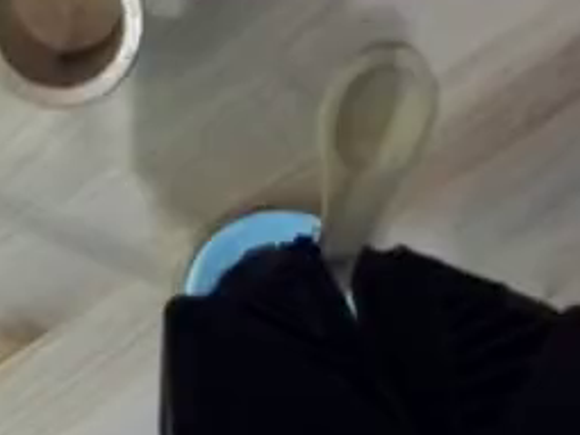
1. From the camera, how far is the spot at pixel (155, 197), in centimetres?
The spot at pixel (155, 197) sits about 35.3 centimetres away.
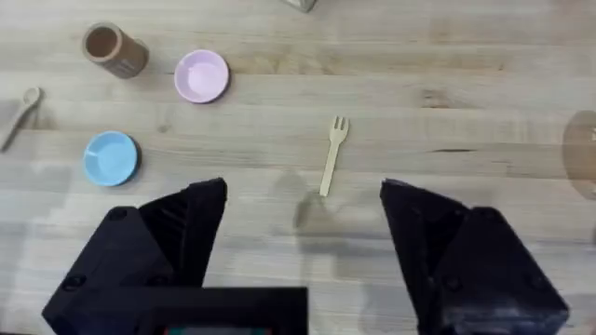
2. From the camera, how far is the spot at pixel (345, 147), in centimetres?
The spot at pixel (345, 147) sits about 46.6 centimetres away.
